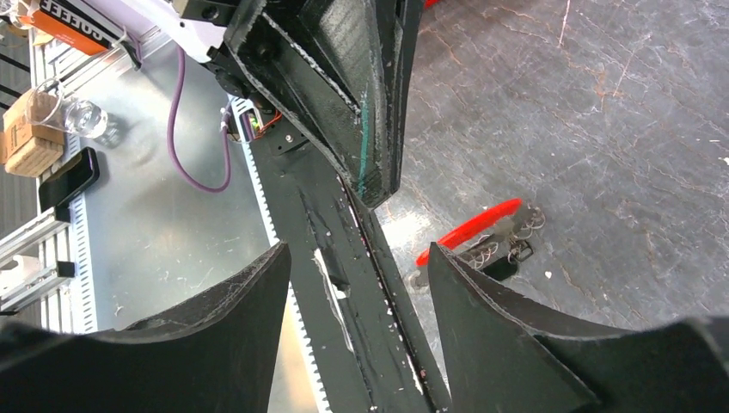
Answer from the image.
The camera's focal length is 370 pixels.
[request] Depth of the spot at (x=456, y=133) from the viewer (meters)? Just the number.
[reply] 0.468
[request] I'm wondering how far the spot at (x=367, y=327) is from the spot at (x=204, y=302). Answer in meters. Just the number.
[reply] 0.382
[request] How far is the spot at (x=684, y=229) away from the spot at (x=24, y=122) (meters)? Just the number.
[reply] 1.042
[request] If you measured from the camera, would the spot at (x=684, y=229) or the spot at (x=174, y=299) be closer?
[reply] spot at (x=684, y=229)
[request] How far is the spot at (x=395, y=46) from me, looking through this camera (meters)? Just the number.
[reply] 0.125
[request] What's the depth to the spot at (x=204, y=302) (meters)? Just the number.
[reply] 0.088
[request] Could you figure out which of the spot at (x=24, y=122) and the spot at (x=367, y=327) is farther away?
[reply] spot at (x=24, y=122)
